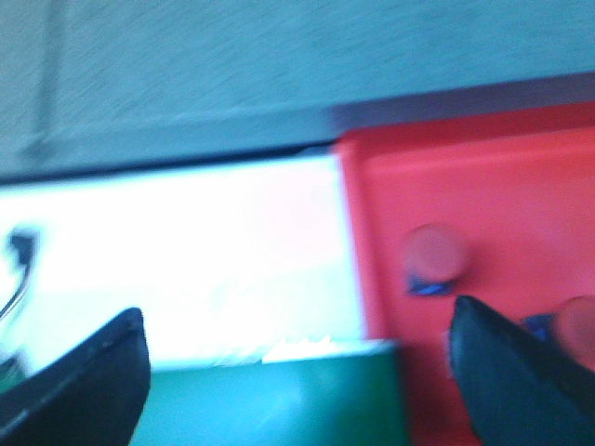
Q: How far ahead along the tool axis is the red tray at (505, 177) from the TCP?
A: Approx. 25 cm
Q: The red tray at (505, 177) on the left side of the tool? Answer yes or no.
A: No
